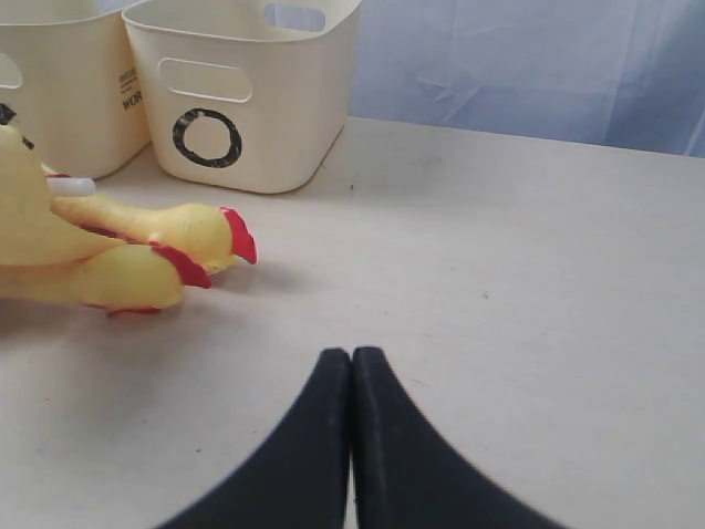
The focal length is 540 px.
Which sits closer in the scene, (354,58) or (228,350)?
(228,350)

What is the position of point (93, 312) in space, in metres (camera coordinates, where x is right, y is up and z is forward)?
(-0.177, -0.033, 0.378)

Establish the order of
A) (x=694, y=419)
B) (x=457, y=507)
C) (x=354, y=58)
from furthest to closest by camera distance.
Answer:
1. (x=354, y=58)
2. (x=694, y=419)
3. (x=457, y=507)

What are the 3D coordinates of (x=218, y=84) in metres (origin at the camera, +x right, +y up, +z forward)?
(-0.110, 0.148, 0.444)

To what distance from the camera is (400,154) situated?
60.0 centimetres

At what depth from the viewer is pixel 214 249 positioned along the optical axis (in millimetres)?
402

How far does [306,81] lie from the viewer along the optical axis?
17.68 inches

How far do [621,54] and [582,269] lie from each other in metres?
0.40

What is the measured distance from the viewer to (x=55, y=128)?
18.13 inches

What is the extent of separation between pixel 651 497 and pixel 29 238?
1.160 ft

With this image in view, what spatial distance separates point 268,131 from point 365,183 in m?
0.12

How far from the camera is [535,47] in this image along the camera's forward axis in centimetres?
70.8

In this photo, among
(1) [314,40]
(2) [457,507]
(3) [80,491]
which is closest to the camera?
(2) [457,507]

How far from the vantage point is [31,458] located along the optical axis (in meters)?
0.29

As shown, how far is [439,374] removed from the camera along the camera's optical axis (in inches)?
13.92

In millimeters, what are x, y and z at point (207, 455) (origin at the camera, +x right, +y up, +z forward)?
(-78, -102, 300)

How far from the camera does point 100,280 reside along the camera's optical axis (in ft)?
1.06

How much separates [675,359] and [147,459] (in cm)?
34.1

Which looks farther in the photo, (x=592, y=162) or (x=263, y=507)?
(x=592, y=162)

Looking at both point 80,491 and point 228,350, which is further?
point 228,350

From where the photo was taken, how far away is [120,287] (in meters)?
0.32

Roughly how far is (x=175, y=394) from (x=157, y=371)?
2.3cm

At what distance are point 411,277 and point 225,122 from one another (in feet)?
0.68
